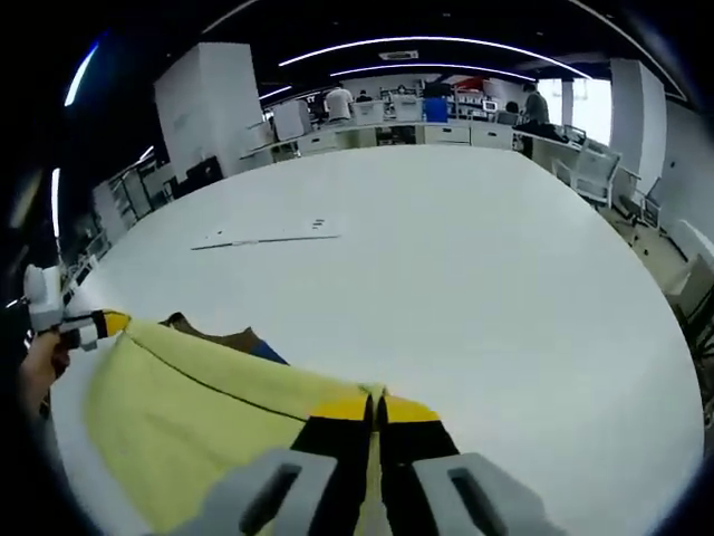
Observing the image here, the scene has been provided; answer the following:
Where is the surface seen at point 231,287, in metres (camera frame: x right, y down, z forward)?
(-0.152, 0.001, 0.227)

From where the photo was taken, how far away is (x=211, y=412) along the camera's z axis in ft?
0.38

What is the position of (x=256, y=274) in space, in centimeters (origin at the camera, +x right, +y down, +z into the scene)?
(-12.5, -1.4, 23.7)

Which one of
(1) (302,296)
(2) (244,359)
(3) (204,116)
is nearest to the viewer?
(2) (244,359)

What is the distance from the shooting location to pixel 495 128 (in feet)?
4.84

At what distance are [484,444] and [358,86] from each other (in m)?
6.80

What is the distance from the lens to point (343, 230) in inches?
10.90

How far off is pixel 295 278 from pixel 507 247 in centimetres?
21.9

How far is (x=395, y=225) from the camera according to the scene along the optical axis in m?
0.27

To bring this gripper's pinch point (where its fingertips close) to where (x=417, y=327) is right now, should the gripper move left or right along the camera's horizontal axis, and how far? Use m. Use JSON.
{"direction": "right", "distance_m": 0.022}

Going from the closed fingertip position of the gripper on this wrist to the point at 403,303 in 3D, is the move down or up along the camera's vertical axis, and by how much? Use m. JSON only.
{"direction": "up", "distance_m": 0.043}

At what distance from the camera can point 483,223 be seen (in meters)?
0.25

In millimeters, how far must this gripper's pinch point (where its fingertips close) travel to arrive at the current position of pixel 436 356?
35

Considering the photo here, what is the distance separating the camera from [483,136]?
153.5 cm

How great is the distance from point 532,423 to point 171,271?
1.570 feet

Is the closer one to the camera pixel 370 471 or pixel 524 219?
pixel 370 471

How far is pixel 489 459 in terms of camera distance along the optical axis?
8.7 cm

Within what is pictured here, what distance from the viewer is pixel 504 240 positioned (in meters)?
0.22

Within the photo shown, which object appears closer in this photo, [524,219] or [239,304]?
[239,304]

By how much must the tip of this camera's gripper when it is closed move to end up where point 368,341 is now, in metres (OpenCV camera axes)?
(-0.012, -0.018, 0.030)

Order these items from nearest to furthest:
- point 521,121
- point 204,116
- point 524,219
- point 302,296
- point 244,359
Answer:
point 244,359 → point 302,296 → point 524,219 → point 204,116 → point 521,121

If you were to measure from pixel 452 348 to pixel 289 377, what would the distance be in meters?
0.10

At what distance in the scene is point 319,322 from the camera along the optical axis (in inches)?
6.91

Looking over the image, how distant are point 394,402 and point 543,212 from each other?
34.1cm

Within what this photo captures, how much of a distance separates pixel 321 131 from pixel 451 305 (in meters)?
2.31

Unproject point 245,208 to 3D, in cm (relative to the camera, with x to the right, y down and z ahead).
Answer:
(-25.9, -16.3, 42.2)
